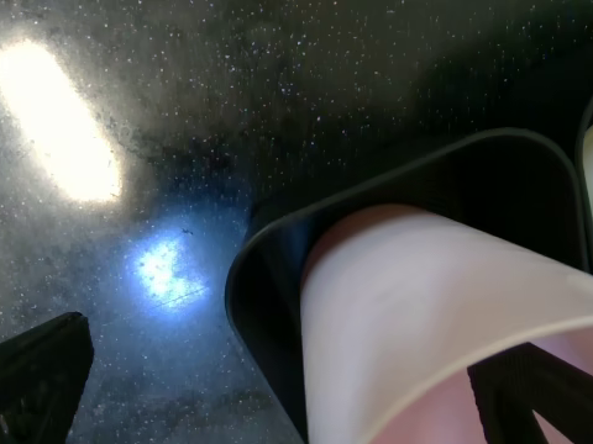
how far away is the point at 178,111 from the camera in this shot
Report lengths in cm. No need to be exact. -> 12 centimetres
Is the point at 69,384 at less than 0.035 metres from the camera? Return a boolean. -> false
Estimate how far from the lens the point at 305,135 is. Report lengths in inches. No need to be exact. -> 5 inches
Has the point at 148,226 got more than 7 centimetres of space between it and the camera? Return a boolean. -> true
